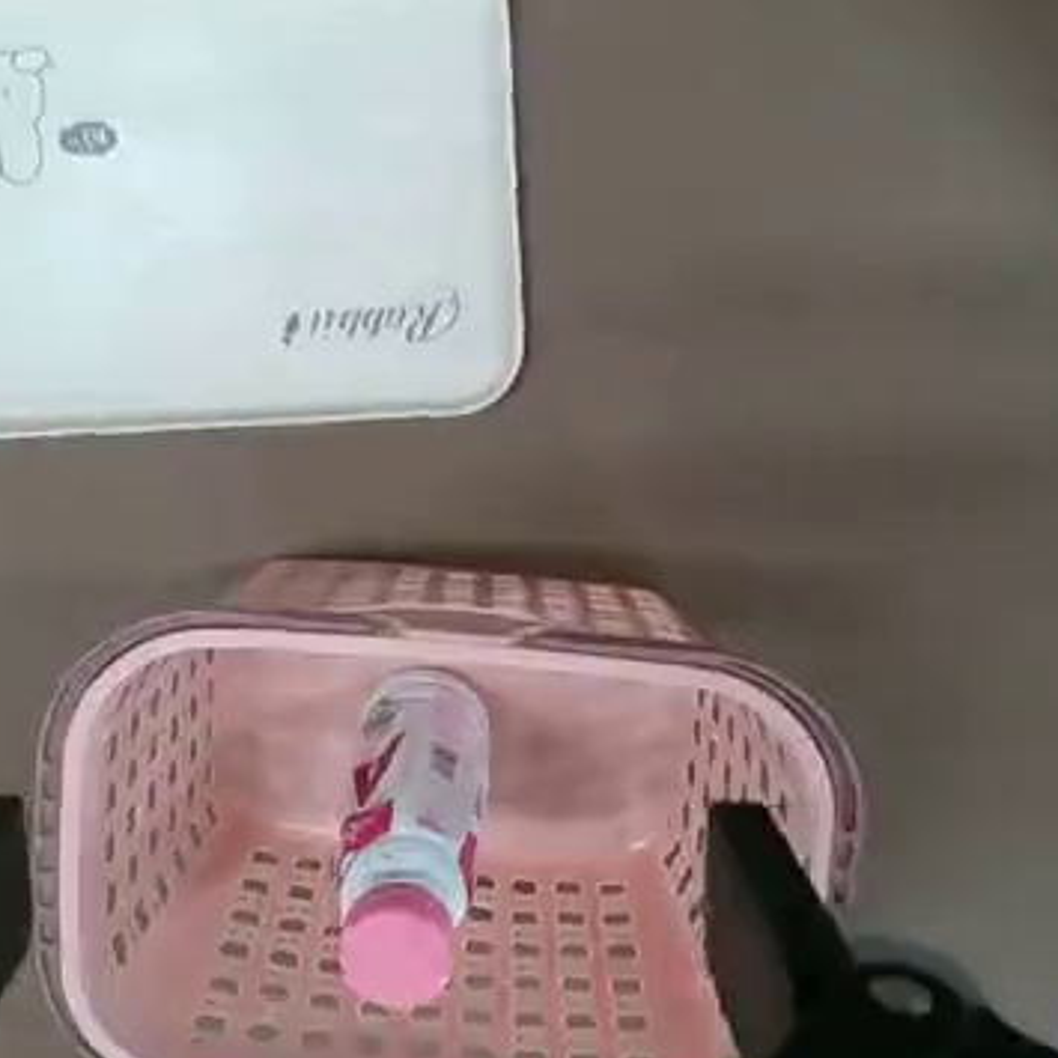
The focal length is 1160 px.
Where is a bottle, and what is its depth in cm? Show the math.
Location: (418, 782)
Opposite edges: (344, 828), (474, 847)
Apparent size = √((474 - 344)² + (847 - 828)²) = 131 px
Actual size ≈ 5.0 cm
Depth = focal length × actual size / apparent size = 1160 × 5.0 / 131 = 44.3 cm
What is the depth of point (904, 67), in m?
0.533
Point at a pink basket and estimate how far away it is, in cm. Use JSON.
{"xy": [195, 752], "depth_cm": 56.3}
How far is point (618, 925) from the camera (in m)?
0.555
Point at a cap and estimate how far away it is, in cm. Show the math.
Location: (400, 934)
Opposite edges: (397, 883), (397, 1005)
Apparent size = 1005 - 883 = 122 px
Actual size ≈ 4.0 cm
Depth = focal length × actual size / apparent size = 1160 × 4.0 / 122 = 38.0 cm
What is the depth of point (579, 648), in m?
0.415
